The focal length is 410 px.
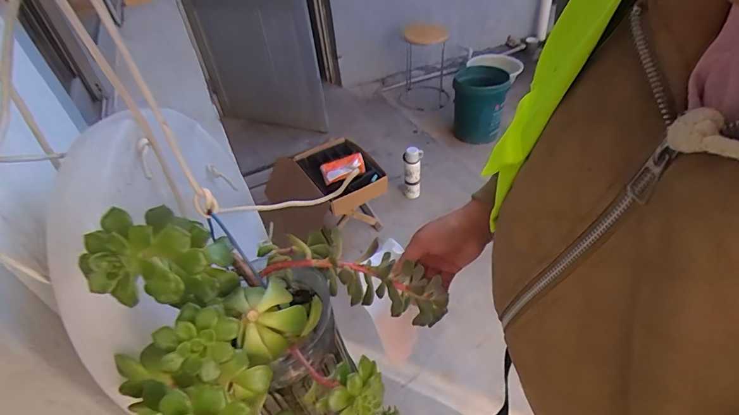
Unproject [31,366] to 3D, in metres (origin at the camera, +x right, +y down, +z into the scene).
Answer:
(-0.155, 0.073, 0.187)

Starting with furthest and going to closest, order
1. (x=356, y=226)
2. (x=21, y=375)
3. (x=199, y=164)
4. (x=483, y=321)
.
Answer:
(x=356, y=226) → (x=483, y=321) → (x=199, y=164) → (x=21, y=375)

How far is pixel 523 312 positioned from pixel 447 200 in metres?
2.032

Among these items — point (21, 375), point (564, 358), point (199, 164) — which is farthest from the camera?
point (199, 164)

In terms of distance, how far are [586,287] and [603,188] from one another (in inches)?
2.39

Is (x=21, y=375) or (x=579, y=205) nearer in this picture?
(x=21, y=375)

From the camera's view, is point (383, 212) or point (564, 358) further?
point (383, 212)

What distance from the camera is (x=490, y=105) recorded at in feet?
7.915

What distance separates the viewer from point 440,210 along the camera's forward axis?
225.9cm

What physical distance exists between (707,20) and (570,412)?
0.732 ft

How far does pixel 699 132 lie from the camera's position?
0.159m

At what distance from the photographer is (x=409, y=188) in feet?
6.942

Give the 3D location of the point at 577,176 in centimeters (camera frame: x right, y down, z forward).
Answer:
(12.1, -1.8, 23.9)

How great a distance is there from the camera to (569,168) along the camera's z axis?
0.243 metres

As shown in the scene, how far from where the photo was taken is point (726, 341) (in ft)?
0.525

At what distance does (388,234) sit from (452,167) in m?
0.606

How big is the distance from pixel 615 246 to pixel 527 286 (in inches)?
2.89

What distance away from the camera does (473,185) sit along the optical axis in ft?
7.775

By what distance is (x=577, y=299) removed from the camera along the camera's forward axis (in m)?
0.248

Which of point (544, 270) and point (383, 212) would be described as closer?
point (544, 270)

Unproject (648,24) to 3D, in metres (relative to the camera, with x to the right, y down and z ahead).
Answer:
(0.129, -0.085, 0.189)

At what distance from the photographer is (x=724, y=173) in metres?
0.155

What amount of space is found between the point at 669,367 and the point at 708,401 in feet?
0.056
